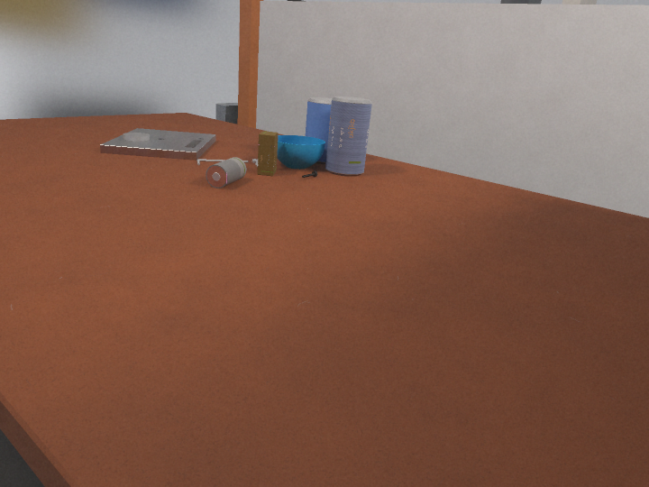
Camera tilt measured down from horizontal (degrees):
22
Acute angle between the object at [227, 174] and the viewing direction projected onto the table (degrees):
14
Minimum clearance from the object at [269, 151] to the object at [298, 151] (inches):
0.5
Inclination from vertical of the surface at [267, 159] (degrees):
0
